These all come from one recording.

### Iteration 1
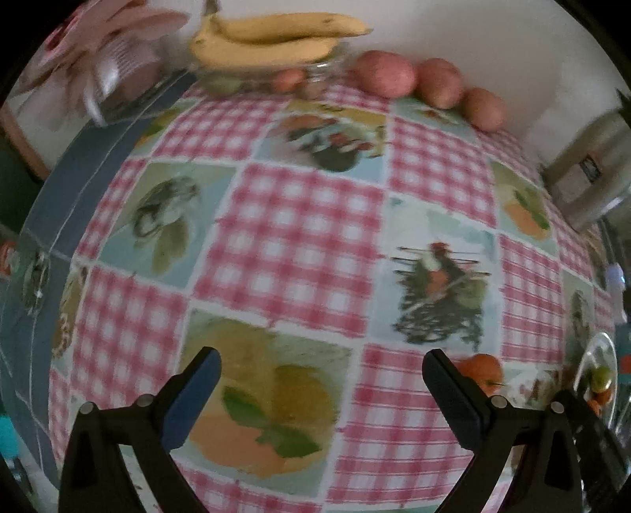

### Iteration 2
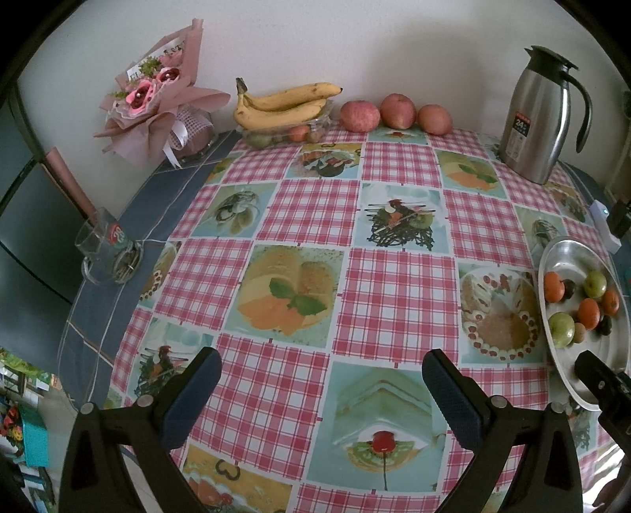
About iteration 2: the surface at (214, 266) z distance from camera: 0.301 metres.
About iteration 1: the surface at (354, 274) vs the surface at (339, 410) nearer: The surface at (339, 410).
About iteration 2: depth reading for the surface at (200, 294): 0.280 metres.
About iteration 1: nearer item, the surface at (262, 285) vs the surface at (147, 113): The surface at (262, 285).
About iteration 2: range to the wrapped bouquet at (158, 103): 0.280 metres.
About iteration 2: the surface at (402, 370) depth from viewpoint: 0.204 metres.
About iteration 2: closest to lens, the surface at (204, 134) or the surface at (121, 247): The surface at (121, 247).
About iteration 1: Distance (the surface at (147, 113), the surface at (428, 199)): 0.396 metres.
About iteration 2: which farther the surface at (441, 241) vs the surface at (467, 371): The surface at (441, 241).
